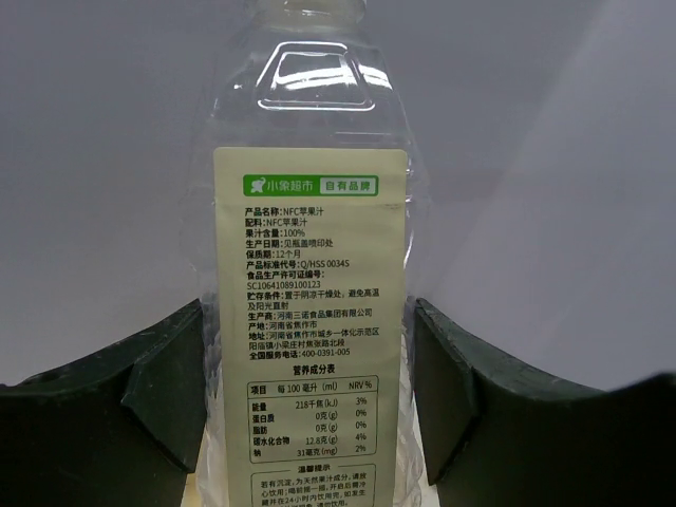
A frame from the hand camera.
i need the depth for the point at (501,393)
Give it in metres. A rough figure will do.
0.07 metres.
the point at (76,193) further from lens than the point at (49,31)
Yep.
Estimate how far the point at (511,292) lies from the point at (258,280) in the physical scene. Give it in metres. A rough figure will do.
0.72 metres.
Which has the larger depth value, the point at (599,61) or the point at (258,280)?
The point at (599,61).
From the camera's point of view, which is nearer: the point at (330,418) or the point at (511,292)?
The point at (330,418).
